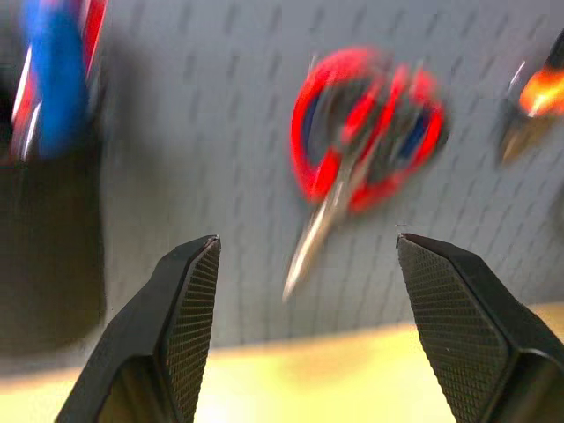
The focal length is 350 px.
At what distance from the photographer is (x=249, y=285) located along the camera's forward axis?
0.998 ft

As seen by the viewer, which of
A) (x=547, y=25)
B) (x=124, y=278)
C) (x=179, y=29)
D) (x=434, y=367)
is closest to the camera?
(x=434, y=367)

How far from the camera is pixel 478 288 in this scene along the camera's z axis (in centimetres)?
7.0

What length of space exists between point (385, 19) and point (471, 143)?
0.372 feet

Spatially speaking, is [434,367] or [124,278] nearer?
[434,367]

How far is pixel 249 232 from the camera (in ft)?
0.879

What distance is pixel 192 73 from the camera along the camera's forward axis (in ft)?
0.646

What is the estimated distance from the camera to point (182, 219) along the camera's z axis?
253mm

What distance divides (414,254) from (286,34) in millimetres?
150

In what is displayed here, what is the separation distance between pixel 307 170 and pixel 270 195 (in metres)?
0.042

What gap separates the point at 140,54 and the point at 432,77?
0.568 ft

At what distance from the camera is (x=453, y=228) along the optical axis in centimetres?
29.9

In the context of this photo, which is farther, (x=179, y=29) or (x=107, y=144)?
(x=107, y=144)

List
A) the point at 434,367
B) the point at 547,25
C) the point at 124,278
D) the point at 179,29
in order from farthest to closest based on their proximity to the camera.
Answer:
the point at 124,278 → the point at 547,25 → the point at 179,29 → the point at 434,367

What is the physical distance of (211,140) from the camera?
222mm

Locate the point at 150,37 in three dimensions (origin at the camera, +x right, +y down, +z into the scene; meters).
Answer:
(-0.070, -0.094, 0.183)

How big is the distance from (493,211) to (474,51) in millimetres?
145

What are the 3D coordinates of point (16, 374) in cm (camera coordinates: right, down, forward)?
(-24.5, 14.8, 31.6)

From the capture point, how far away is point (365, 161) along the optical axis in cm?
21.8

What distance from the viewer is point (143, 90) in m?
0.198

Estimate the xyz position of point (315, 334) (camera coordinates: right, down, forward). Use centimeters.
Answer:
(3.5, 12.6, 36.0)

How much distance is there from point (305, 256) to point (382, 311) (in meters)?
0.123

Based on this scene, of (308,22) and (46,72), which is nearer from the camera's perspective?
(46,72)
